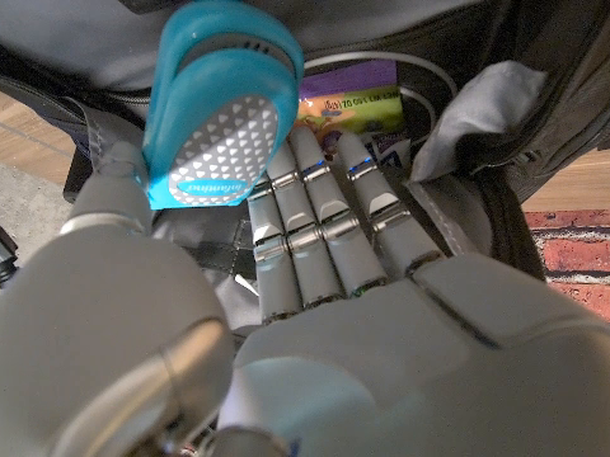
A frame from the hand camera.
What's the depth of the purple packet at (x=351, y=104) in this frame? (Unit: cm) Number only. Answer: 20.2
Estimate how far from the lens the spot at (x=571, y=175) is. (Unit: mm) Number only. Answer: 403
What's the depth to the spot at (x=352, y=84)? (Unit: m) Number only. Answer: 0.188
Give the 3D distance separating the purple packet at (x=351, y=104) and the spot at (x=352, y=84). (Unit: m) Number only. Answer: 0.016
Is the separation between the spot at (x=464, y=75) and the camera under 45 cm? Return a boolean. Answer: true
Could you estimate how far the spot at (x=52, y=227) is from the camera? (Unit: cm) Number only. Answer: 67.5
